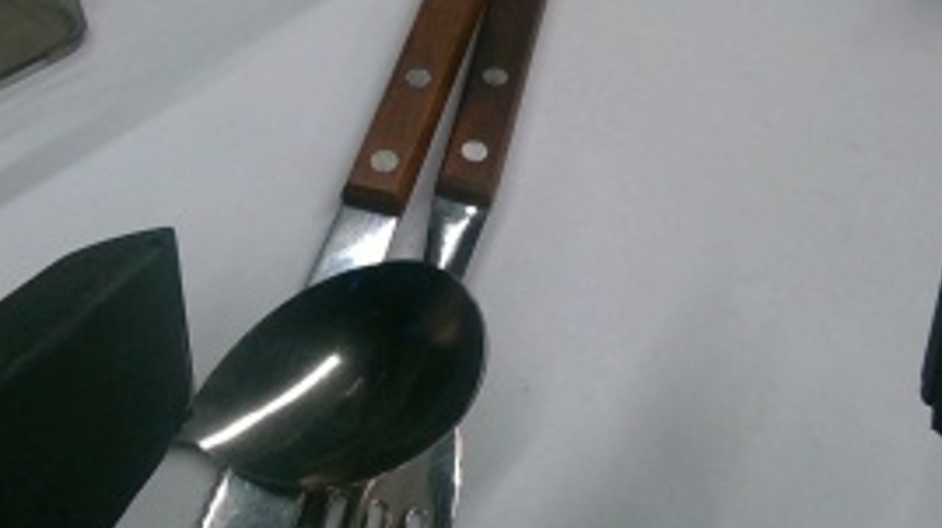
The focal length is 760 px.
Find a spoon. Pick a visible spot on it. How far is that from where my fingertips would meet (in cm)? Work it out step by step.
Where the fingertips would meet: pixel (551, 252), depth: about 11.4 cm
Spoon: pixel (341, 386), depth: about 12.6 cm
Forward = object depth - fingertip depth = 12.6 - 11.4 = 1.2 cm
Right of the fingertips: about -3.4 cm
Down from the fingertips: about 2.3 cm
Straight-line distance = sqrt(forward^2 + right^2 + down^2) = sqrt(1.2^2 + (-3.4)^2 + 2.3^2) = 4.3 cm
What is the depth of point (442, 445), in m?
0.13
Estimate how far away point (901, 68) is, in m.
0.23
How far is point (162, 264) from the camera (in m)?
0.08
